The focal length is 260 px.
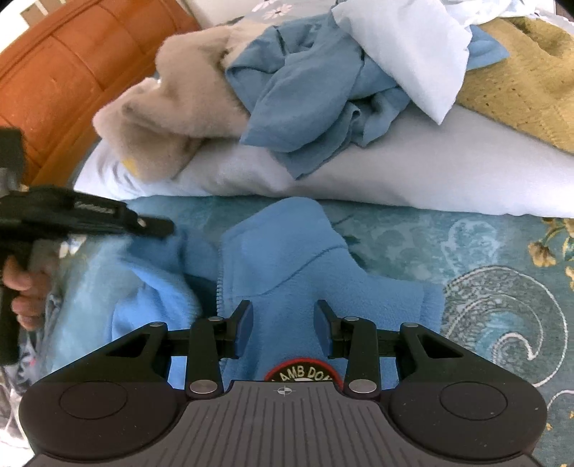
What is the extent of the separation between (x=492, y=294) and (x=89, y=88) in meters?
1.204

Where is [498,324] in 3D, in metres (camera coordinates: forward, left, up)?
(0.149, -0.161, -0.059)

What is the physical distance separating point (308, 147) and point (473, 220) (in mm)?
164

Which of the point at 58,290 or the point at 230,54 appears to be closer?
the point at 230,54

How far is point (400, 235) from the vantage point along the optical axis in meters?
0.215

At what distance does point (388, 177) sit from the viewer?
0.696ft

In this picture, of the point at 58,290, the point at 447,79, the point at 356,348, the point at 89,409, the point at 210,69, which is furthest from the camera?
the point at 58,290

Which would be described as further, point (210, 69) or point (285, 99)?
point (210, 69)

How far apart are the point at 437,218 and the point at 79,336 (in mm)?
497

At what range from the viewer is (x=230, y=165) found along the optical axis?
28.6 centimetres

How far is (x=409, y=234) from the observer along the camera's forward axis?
21.2cm

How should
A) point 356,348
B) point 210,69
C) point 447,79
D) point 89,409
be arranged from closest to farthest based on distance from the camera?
point 89,409 < point 356,348 < point 447,79 < point 210,69

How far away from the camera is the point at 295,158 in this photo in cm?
24.1

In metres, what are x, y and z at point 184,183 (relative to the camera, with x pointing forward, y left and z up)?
(0.329, 0.131, 0.081)

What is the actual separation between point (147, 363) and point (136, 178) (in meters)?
0.383

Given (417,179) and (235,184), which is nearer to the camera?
(417,179)

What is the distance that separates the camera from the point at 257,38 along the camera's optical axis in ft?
0.822

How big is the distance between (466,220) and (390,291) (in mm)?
113

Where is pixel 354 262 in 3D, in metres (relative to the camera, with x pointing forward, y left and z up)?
(0.172, -0.045, -0.011)

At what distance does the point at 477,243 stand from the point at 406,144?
104 millimetres

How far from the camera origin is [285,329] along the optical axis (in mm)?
172

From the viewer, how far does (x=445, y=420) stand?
0.042 metres

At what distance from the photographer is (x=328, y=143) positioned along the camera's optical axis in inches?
8.78
